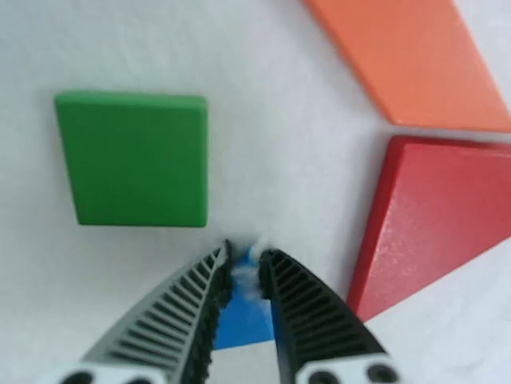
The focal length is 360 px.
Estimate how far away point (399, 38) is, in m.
0.09
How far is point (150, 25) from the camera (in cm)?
8.8
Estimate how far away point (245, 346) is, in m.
0.14
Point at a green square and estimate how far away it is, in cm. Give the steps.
Pixel: (136, 158)
Edges: (65, 159), (207, 159)
Size in the image = 207 − 65 = 142 px
True size ≈ 3.8 cm
Distance from the camera = focal length × true size / size in the image = 360 × 3.8 / 142 = 9.6 cm
